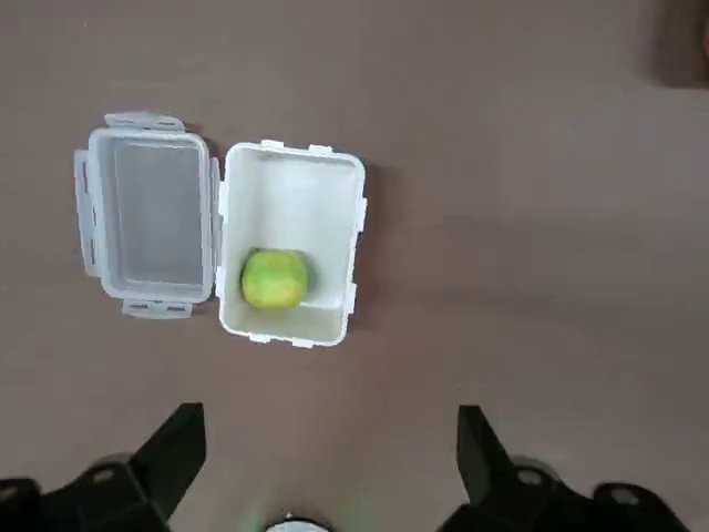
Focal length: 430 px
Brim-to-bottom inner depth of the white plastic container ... 0.097 metres
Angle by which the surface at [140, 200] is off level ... 2°
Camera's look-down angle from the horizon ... 77°
